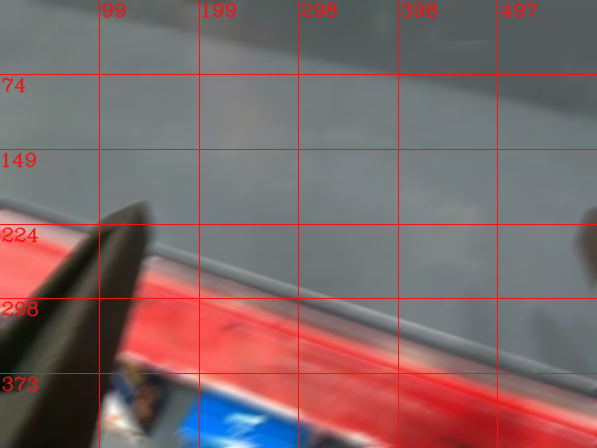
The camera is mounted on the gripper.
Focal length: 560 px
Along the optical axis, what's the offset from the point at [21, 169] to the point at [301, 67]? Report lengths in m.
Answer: 0.040
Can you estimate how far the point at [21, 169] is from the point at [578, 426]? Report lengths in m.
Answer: 0.214
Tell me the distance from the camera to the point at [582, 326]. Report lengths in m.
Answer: 0.170
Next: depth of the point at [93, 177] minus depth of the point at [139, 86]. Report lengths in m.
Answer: -0.039
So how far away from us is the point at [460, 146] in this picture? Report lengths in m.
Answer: 0.226
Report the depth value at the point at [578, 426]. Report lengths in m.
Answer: 0.153
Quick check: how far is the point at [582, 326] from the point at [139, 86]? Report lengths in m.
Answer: 0.205
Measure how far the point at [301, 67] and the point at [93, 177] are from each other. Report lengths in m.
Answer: 0.106
